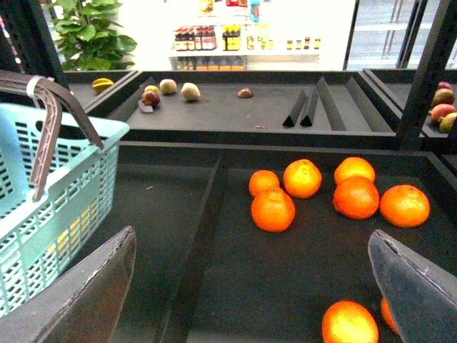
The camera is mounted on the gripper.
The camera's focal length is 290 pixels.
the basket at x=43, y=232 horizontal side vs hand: left
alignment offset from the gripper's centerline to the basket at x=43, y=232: left by 240 mm; down by 169 mm
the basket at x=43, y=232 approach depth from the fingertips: 192 mm
